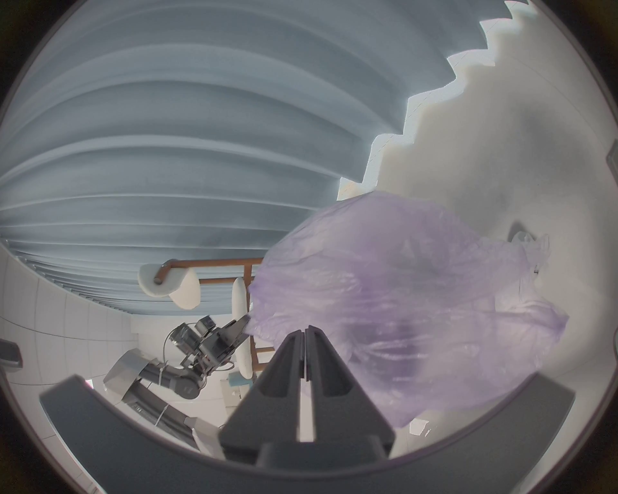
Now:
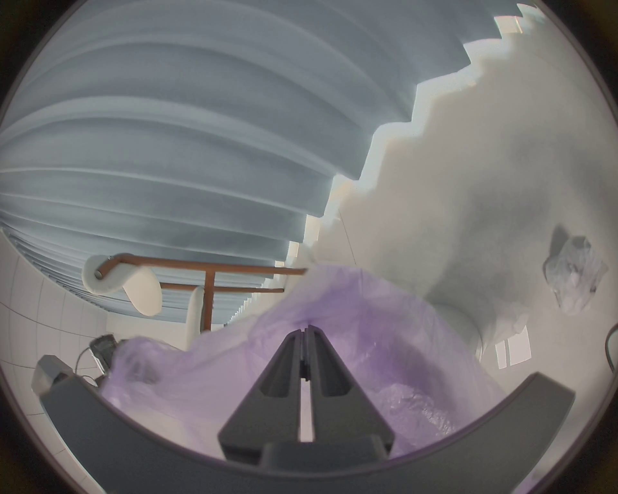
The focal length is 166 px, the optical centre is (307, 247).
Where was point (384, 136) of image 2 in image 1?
[381, 144]
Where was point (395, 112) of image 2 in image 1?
[388, 127]
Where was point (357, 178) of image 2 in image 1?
[360, 180]
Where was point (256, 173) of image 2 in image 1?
[278, 183]
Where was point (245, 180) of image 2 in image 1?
[271, 190]
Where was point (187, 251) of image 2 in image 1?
[217, 249]
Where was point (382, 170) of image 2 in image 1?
[380, 172]
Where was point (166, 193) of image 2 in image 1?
[200, 205]
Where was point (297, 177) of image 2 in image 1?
[310, 182]
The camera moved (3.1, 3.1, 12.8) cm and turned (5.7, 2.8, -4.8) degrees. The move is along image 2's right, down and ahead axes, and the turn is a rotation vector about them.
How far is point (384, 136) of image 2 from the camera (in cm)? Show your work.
Same point in image 1: (381, 144)
Lens distortion: too large to triangulate
Depth by eye ≈ 38.0 cm
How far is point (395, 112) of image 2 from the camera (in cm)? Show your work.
Same point in image 1: (388, 127)
Lens distortion: too large to triangulate
Depth by eye ≈ 28.4 cm
